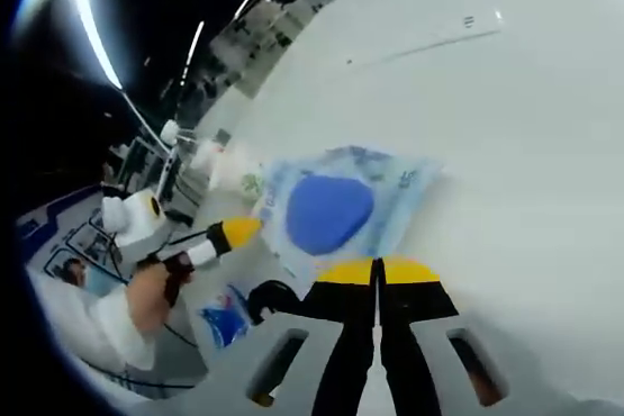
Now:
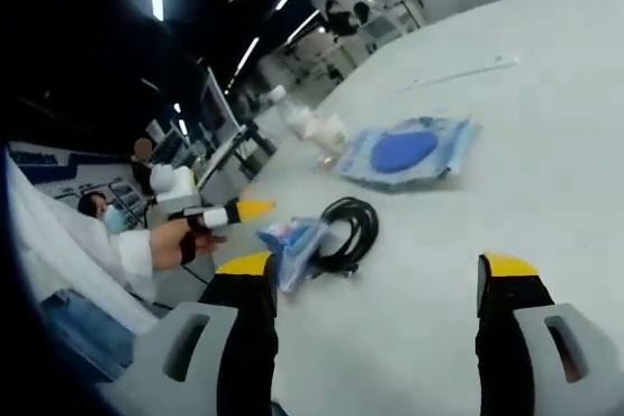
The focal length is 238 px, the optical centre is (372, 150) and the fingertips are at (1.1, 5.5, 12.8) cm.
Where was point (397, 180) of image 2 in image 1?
[320, 266]
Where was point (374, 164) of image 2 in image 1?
[290, 233]
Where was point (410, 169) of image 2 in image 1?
[336, 253]
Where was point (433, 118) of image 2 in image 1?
[368, 151]
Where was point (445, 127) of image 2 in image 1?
[385, 176]
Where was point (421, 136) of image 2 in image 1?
[350, 188]
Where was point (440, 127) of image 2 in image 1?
[377, 174]
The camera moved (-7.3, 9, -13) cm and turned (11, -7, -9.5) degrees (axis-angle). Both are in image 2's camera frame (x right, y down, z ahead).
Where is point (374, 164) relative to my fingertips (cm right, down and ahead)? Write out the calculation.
Match in image 1: (290, 233)
Lens distortion: small
Corrected for the turn = (290, 233) rotated by (-11, 7, 9.5) degrees = (299, 270)
Disparity in y = 270 - 164 = 106 px
Pixels from centre = 270 - 150 = 120 px
Depth = (focal length · move down - pixels from centre · move ahead) / disparity = (238 · 9 - 120 · (-13)) / 106 = (2142 - (-1560)) / 106 = 3702 / 106 = 34.9 cm
Right of the camera ≈ 0.4 cm
Down from the camera ≈ 2.2 cm
From the fingertips = (right, down, depth) - fingertips = (0.4, 2.2, 34.9) - (1.1, 5.5, 12.8) = (-0.7, -3.3, 22.1) cm
Between the fingers? no
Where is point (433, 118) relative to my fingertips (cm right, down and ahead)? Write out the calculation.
Match in image 1: (368, 151)
Lens distortion: small
Corrected for the turn = (368, 151) rotated by (-11, 7, 9.5) degrees = (393, 199)
Disparity in y = 199 - 118 = 81 px
Pixels from centre = 199 - 150 = 49 px
Depth = (focal length · move down - pixels from centre · move ahead) / disparity = (238 · 9 - 49 · (-13)) / 81 = (2142 - (-637)) / 81 = 2779 / 81 = 34.3 cm
Right of the camera ≈ 9.1 cm
Down from the camera ≈ -4.7 cm
From the fingertips = (right, down, depth) - fingertips = (9.1, -4.7, 34.3) - (1.1, 5.5, 12.8) = (8.0, -10.2, 21.5) cm
Between the fingers? no
